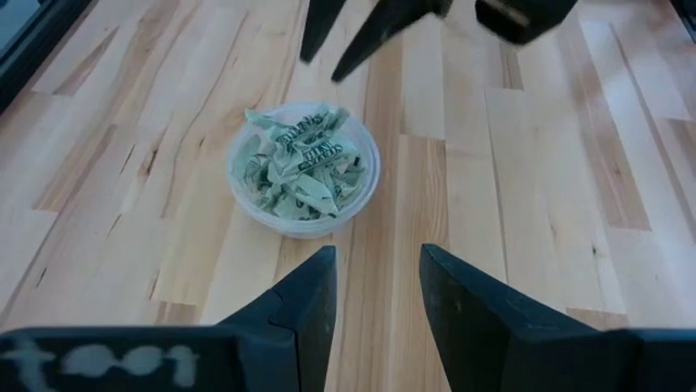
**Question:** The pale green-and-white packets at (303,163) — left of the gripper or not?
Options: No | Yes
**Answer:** Yes

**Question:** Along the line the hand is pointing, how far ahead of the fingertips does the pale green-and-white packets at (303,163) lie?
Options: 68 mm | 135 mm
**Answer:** 135 mm

